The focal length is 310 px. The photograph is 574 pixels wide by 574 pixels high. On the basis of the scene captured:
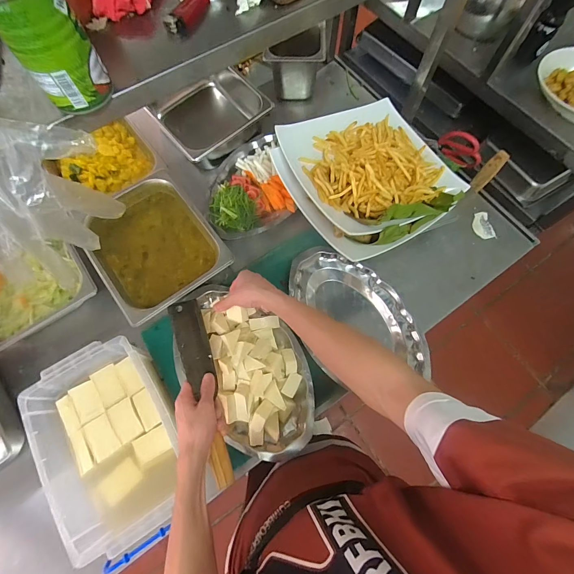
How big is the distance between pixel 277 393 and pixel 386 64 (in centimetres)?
175.8

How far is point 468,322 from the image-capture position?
5.393 feet

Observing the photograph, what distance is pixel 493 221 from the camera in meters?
0.881

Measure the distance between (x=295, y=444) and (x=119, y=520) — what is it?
1.173 ft

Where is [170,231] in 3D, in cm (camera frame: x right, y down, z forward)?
(-30.9, -14.8, 82.4)

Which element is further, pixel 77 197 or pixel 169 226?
pixel 169 226

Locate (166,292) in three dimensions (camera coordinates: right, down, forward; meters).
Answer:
(-0.298, 0.014, 0.769)

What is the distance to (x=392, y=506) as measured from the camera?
1.102 ft

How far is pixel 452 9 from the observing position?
697 mm

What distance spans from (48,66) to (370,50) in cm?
178.0

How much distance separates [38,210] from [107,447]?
478 mm

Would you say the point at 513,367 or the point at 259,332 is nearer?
the point at 259,332

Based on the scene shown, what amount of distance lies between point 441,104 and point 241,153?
115.0 centimetres

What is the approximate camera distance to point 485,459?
26.7 cm

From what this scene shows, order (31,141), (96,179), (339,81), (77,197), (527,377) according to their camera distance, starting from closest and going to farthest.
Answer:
1. (31,141)
2. (77,197)
3. (96,179)
4. (339,81)
5. (527,377)

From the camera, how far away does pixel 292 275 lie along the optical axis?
740 mm

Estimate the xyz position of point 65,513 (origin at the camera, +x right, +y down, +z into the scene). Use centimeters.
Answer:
(-38.0, 38.9, 53.3)

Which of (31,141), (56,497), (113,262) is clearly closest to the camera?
(31,141)

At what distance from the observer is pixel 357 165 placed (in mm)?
757

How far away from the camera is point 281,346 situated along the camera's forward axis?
0.698m

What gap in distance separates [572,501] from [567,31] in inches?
98.49

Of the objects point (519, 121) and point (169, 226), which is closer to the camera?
point (169, 226)

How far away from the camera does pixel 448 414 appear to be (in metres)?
0.315
